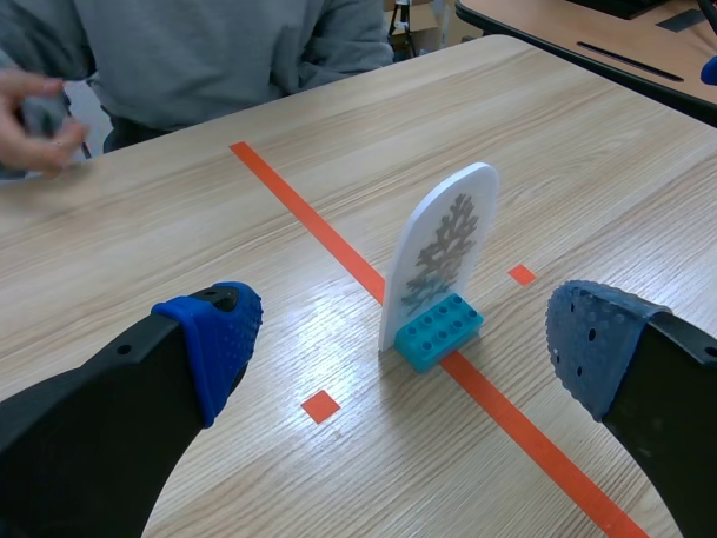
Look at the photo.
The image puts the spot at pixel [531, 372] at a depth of 344mm.
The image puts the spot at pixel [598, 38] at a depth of 804mm.
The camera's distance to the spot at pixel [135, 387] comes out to 81mm.
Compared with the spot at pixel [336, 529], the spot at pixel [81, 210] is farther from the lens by 186mm.
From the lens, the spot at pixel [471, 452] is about 301mm away.
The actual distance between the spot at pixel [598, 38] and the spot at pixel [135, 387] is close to 955mm.
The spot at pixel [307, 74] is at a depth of 673mm.
